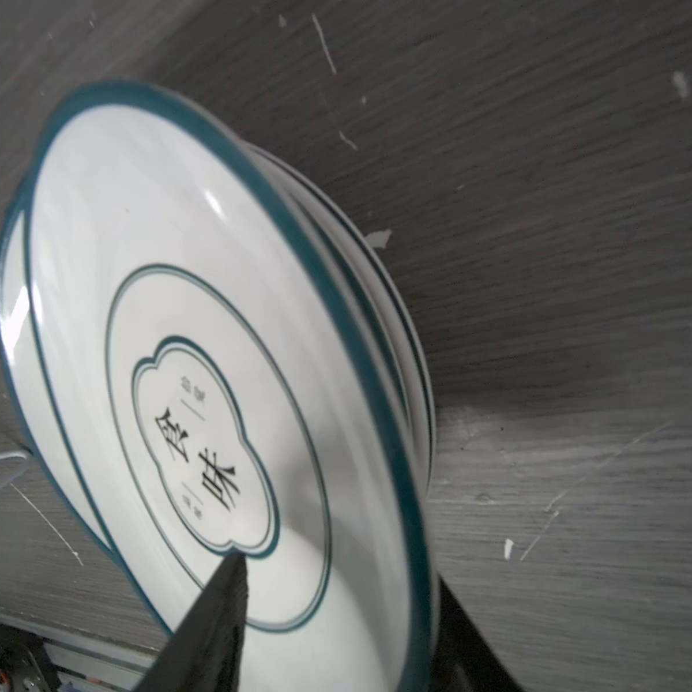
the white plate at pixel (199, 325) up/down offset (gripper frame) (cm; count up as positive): 4.8
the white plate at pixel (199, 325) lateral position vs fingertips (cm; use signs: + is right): -3.5
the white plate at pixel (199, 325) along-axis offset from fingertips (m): 0.031
